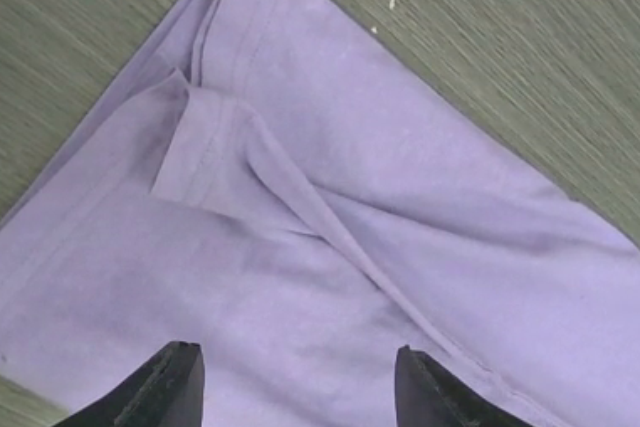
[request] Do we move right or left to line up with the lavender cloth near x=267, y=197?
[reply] left
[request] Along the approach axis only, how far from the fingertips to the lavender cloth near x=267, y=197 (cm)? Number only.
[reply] 12.0
